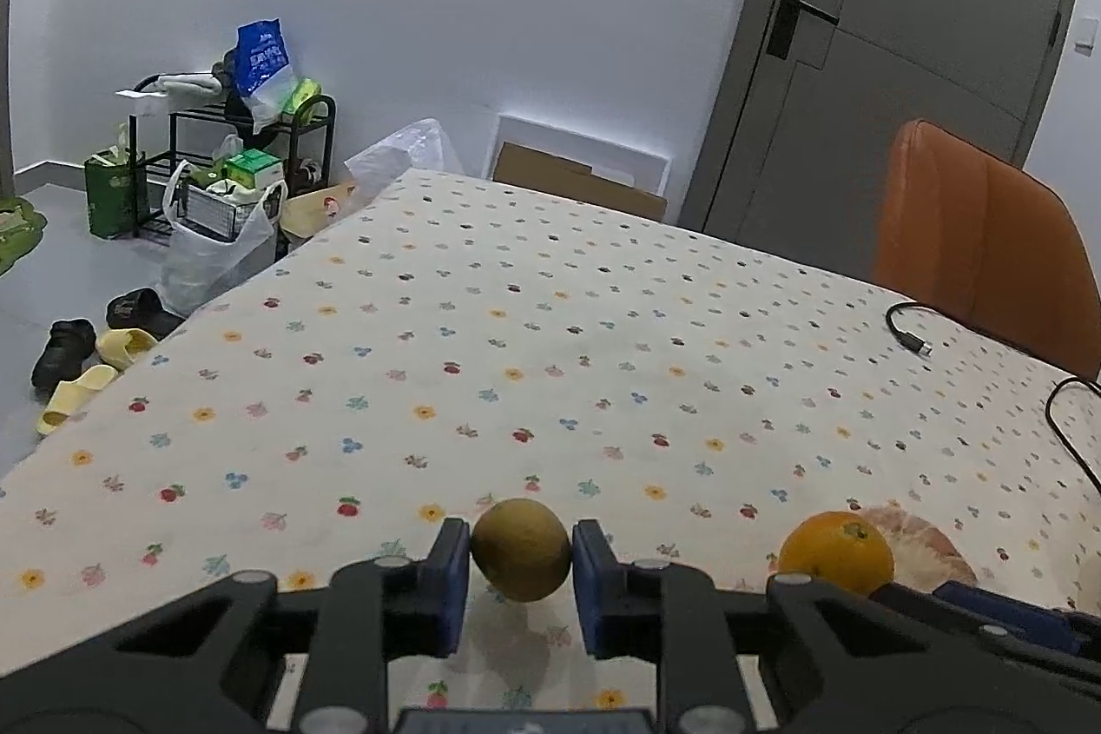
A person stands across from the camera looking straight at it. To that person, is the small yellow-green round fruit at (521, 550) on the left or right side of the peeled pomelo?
right
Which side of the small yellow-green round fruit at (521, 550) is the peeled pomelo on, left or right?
right
